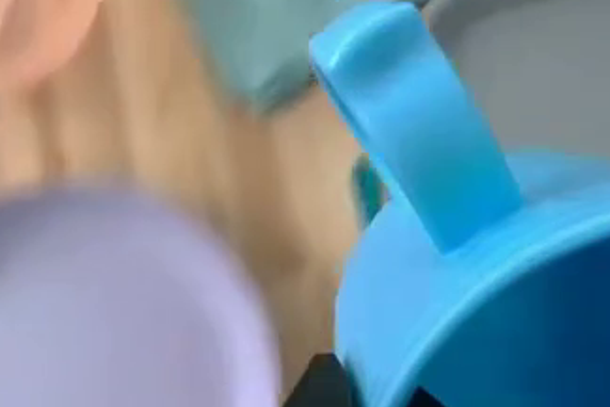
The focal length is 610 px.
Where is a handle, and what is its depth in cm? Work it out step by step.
Pixel: (415, 115)
Opposite edges: (348, 13), (485, 228)
Apparent size = sqrt((485 - 348)^2 + (228 - 13)^2) = 255 px
True size: about 3.3 cm
Depth = focal length * true size / apparent size = 610 * 3.3 / 255 = 7.9 cm
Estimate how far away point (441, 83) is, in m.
0.076
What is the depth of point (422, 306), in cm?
8.0
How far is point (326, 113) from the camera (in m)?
0.398
